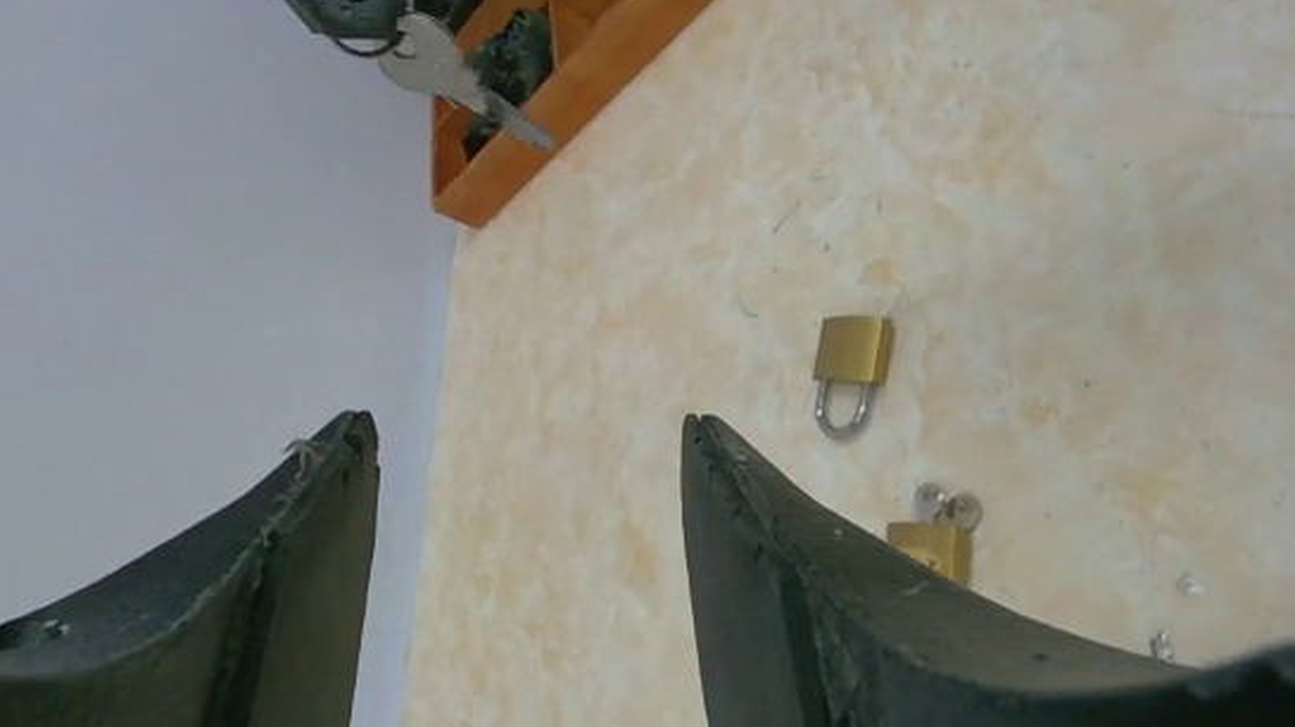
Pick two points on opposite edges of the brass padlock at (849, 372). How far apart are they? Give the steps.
True size ≈ 5.8 cm
Opposite edges: (836, 438), (860, 317)
Apparent size = sqrt((860 - 836)^2 + (438 - 317)^2) = 123 px
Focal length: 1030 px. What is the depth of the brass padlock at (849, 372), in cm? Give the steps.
Depth = focal length * true size / apparent size = 1030 * 5.8 / 123 = 48.6 cm
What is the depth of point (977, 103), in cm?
47.5
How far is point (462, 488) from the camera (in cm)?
76.1
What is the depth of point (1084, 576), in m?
0.371
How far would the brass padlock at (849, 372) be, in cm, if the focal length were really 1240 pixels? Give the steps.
Depth = focal length * true size / apparent size = 1240 * 5.8 / 123 = 58.5 cm
